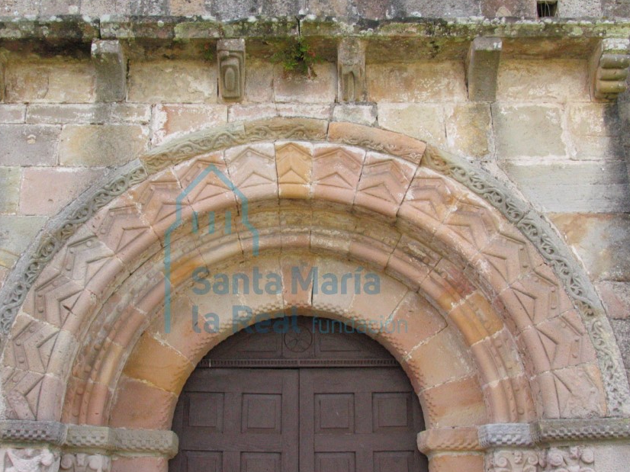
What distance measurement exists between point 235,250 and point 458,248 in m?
1.29

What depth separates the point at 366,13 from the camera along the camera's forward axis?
4.72 metres

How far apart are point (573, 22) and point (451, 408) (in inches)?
89.8

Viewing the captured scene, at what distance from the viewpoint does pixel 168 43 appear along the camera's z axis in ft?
14.8

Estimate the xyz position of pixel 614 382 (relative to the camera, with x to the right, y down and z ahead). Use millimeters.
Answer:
(1516, 743, 4063)

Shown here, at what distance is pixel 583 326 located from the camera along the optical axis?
13.7 feet

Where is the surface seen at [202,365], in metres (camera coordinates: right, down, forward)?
(-0.69, 0.79, 4.81)

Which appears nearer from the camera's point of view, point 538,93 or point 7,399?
point 7,399

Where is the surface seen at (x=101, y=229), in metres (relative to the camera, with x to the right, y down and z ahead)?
(-1.17, -0.04, 4.28)

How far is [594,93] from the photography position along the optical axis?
4.67 meters

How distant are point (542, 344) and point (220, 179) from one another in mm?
1954

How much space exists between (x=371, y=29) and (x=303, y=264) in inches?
56.4

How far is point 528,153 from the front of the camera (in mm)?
4547

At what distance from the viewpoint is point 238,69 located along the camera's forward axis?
4.50 meters

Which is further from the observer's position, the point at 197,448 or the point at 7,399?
the point at 197,448

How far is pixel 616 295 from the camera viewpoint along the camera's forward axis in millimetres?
4260

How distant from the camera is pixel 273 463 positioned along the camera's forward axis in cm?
463

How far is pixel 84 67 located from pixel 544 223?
9.10ft

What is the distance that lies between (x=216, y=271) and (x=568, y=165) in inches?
83.3

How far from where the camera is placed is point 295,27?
4.47 m
